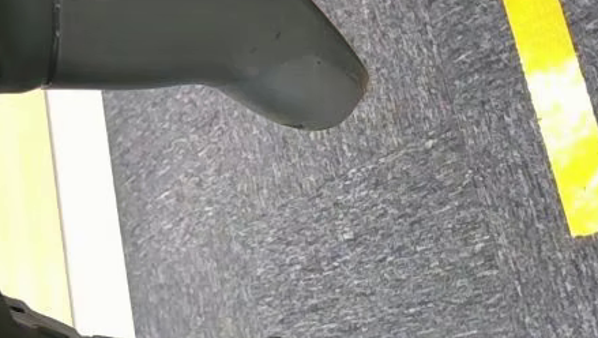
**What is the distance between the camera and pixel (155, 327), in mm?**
1198 millimetres

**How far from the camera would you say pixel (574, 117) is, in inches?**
24.3 inches

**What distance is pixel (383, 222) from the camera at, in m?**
0.801 metres

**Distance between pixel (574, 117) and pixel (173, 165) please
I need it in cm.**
75.0 centimetres

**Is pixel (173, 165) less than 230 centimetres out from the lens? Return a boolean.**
true

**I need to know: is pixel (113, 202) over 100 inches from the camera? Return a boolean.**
false

